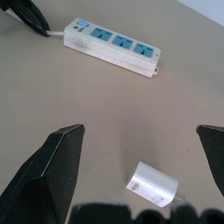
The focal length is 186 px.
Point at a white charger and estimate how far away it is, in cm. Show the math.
Pixel: (152, 183)
Edge pixels: (149, 201), (165, 173)
Span in pixels = sqrt((165 - 149)**2 + (201 - 173)**2) = 32 px
Physical span ~ 3.4 cm
Distance = focal length * physical span / span in pixels = 186 * 3.4 / 32 = 19.8 cm
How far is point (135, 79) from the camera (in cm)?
32.8
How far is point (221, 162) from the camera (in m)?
0.080
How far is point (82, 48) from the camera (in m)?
0.333
